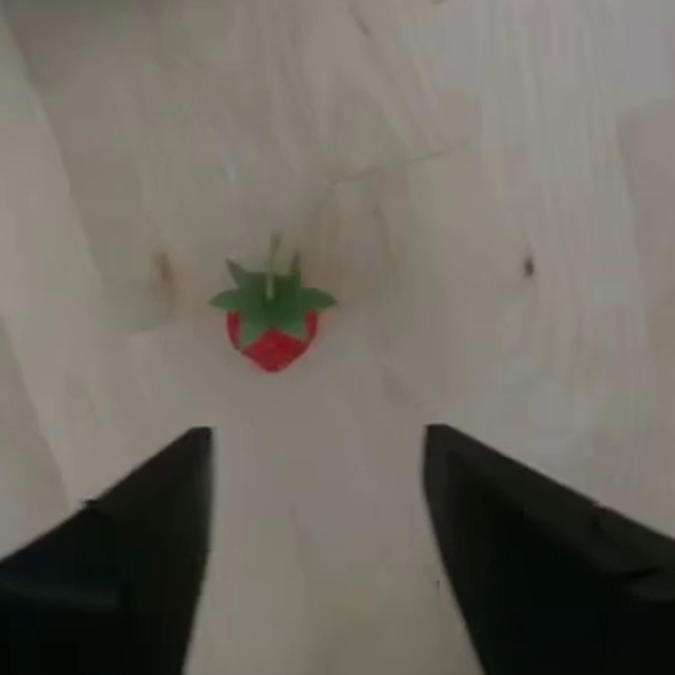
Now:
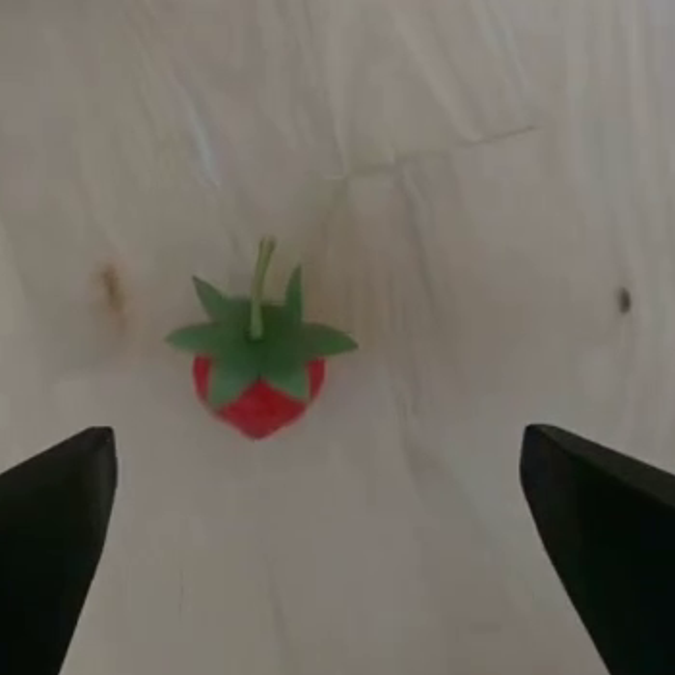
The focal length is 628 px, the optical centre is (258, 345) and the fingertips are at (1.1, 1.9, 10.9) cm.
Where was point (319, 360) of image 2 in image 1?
[313, 313]
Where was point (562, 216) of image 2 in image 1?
[483, 210]
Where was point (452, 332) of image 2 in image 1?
[409, 292]
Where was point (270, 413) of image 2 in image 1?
[282, 352]
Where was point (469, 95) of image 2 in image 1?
[415, 125]
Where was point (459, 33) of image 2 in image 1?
[407, 83]
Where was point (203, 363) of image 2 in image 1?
[234, 318]
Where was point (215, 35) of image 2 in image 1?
[234, 86]
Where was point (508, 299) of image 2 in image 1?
[447, 269]
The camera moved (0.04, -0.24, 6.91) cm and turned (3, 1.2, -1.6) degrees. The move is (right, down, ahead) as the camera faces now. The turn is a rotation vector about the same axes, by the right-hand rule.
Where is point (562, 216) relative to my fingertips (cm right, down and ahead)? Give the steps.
In image 1: (483, 210)
Lens distortion: small
Without the rotation = (483, 210) rotated by (-3, -1.2, 1.6) degrees = (469, 251)
Parallax in x = 469 - 562 = -93 px
Pixels from centre = 469 - 258 = 211 px
Depth = (focal length * move right - pixels from centre * move ahead) / parallax = (628 * 0.04 - 211 * 6.91) / (-93) = (25.12 - 1458.01) / (-93) = -1432.89 / (-93) = 15.4 cm
Right of the camera = (x - centre x) * depth / focal length = (562 - 258) * 15.4 / 628 = 7.5 cm
Down from the camera = (y - centre y) * depth / focal length = (216 - 345) * 15.4 / 628 = -3.2 cm
Offset = (right, down, depth) - fingertips = (7.5, -3.2, 15.4) - (1.1, 1.9, 10.9) = (6.4, -5.1, 4.5) cm
Between the fingers? no
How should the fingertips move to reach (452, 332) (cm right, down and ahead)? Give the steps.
In image 1: (409, 292)
Lens distortion: small
Without the rotation = (409, 292) rotated by (-3, -1.2, 1.6) degrees = (396, 329)
Parallax in x = 396 - 452 = -56 px
Pixels from centre = 396 - 258 = 138 px
Depth = (focal length * move right - pixels from centre * move ahead) / parallax = (628 * 0.04 - 138 * 6.91) / (-56) = (25.12 - 953.58) / (-56) = -928.46 / (-56) = 16.6 cm
Right of the camera = (x - centre x) * depth / focal length = (452 - 258) * 16.6 / 628 = 5.1 cm
Down from the camera = (y - centre y) * depth / focal length = (332 - 345) * 16.6 / 628 = -0.3 cm
Offset = (right, down, depth) - fingertips = (5.1, -0.3, 16.6) - (1.1, 1.9, 10.9) = (4.0, -2.2, 5.7) cm
Between the fingers? no
